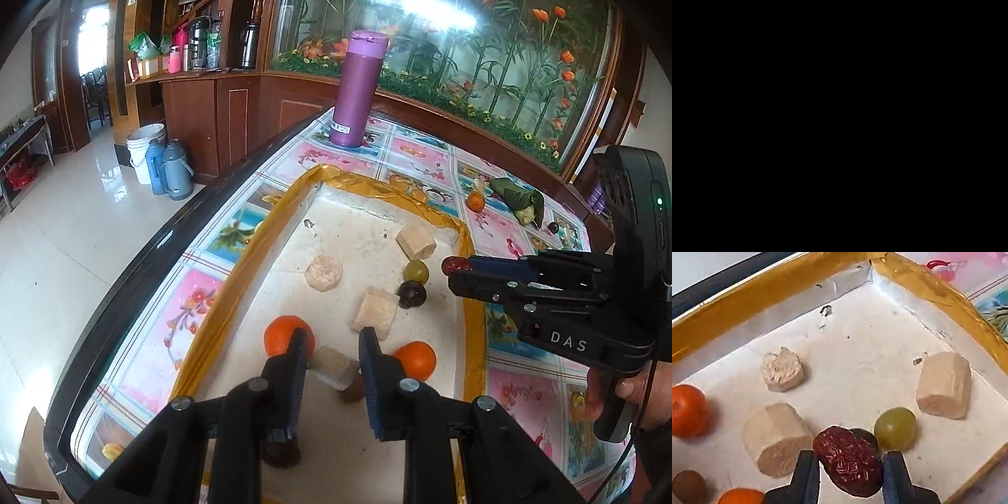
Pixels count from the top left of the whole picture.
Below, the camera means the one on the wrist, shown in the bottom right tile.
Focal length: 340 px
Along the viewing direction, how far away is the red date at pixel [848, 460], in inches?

4.6 inches

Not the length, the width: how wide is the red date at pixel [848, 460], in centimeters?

1.9 centimeters

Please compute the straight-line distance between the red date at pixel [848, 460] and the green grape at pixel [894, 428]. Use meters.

0.074 meters

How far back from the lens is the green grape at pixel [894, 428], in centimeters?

18.6 centimeters

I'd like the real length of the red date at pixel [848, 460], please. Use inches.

1.2 inches

